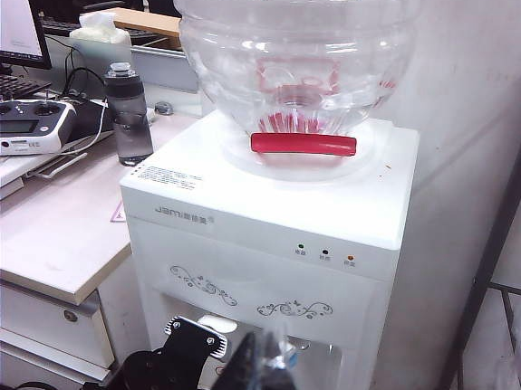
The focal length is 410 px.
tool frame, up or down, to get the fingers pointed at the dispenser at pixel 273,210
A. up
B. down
B.
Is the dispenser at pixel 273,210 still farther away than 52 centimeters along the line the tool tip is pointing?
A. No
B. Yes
A.
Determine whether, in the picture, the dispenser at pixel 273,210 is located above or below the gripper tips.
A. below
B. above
B.
